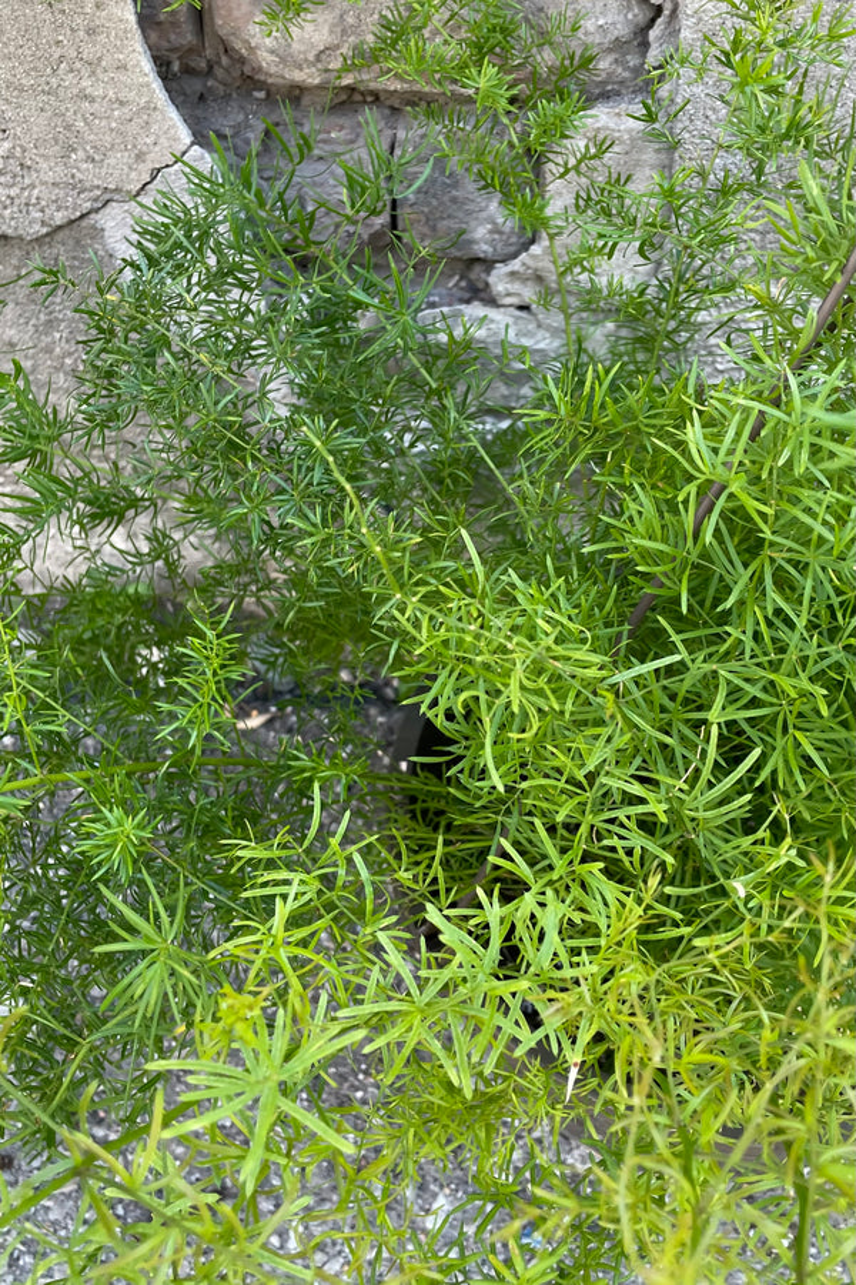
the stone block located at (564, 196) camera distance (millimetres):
1125
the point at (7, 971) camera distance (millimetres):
935
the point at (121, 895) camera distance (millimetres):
1012
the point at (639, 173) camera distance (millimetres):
1130
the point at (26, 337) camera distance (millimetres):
1228
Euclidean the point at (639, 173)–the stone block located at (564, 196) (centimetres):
7.3
